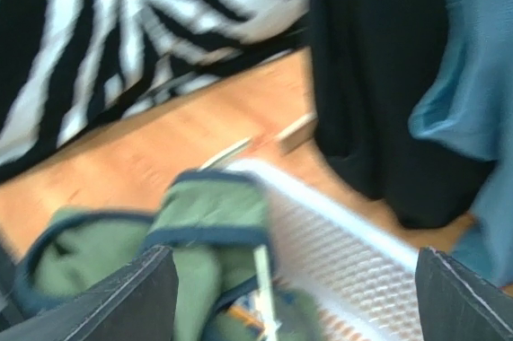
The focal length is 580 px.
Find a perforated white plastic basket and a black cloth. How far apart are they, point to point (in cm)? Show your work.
Perforated white plastic basket: pixel (346, 261), depth ~ 52.6 cm
Black cloth: pixel (378, 16), depth ~ 33.8 cm
Difference in the image plane ~ 16.6 cm
Depth difference = 52.6 - 33.8 = 18.8 cm
Total distance = sqrt(difference in the image plane**2 + depth difference**2) = sqrt(16.6**2 + 18.8**2) = 25.1 cm
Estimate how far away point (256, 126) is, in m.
0.705
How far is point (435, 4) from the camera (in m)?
0.333
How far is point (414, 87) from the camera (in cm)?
37.5
